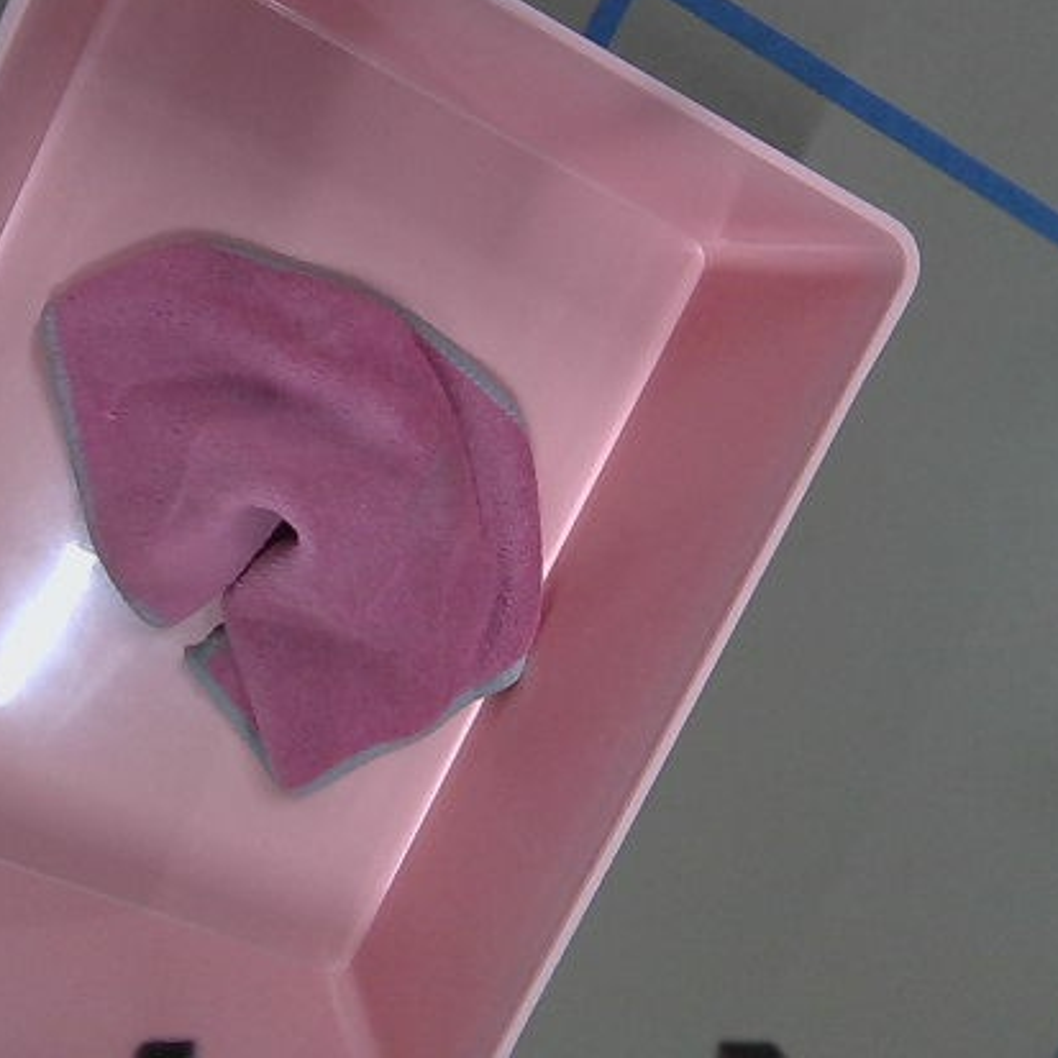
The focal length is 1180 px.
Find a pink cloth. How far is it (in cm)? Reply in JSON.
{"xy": [293, 454], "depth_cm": 35.2}
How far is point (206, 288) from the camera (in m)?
0.377
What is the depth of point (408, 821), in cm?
44.2
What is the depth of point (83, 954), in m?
0.395
